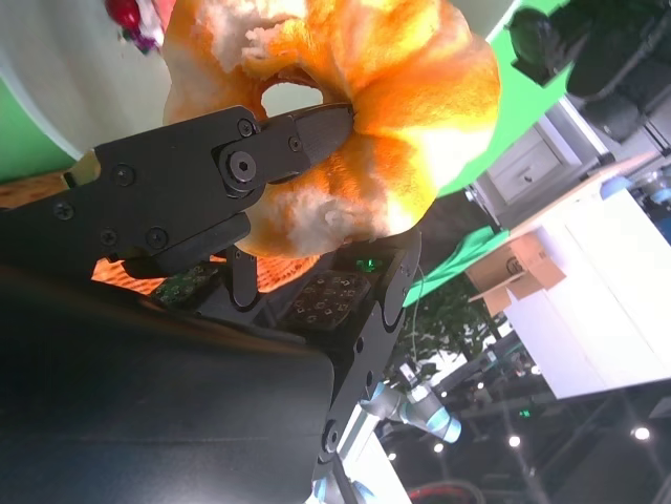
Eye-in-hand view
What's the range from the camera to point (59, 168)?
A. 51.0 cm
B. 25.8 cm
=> B. 25.8 cm
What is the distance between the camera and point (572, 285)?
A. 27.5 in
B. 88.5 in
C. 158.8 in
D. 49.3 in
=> B. 88.5 in
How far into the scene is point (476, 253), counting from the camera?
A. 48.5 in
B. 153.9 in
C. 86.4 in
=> A. 48.5 in
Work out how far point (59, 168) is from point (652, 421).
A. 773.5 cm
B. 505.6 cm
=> B. 505.6 cm
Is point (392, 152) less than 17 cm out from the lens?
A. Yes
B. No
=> A. Yes
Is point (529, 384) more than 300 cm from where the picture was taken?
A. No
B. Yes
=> B. Yes
